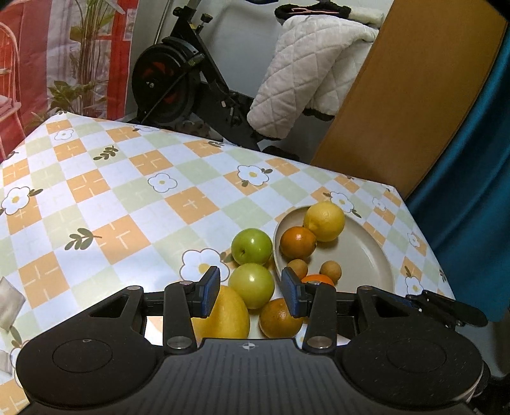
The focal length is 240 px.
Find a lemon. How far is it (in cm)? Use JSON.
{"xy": [324, 218], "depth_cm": 30.9}
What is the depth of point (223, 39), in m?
1.063
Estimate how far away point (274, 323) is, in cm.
21.0
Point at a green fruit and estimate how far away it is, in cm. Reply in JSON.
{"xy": [252, 281], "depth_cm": 22.6}
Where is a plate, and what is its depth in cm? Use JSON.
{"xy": [363, 262], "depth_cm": 33.5}
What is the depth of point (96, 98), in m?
0.745
